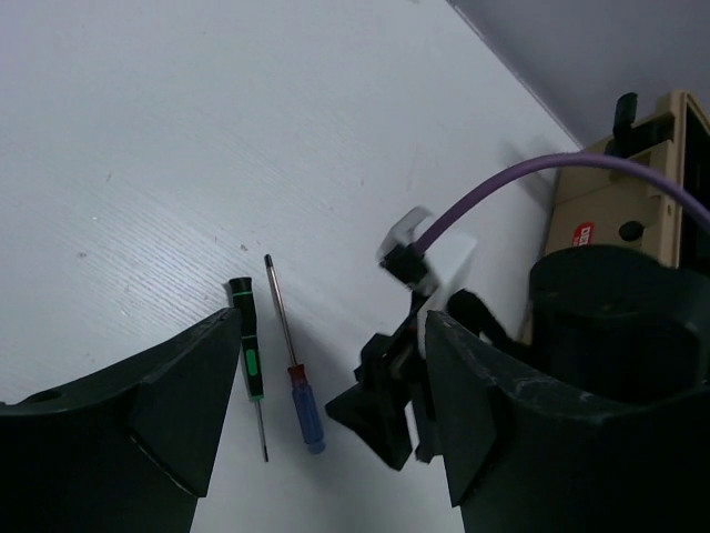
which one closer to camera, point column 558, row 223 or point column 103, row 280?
point column 103, row 280
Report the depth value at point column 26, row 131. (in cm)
~30.9 cm
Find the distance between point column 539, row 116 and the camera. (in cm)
~67.9 cm
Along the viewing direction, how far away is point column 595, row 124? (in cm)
~72.8 cm
